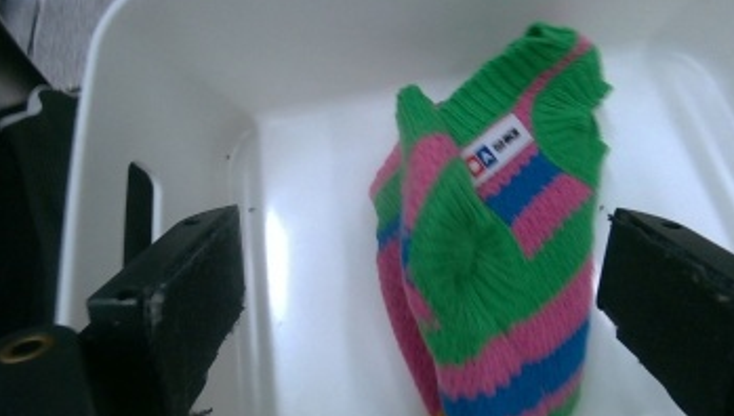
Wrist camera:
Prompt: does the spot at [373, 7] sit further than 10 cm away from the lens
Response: Yes.

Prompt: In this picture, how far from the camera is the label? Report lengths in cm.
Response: 19.6

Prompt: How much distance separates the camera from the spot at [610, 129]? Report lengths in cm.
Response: 22.3

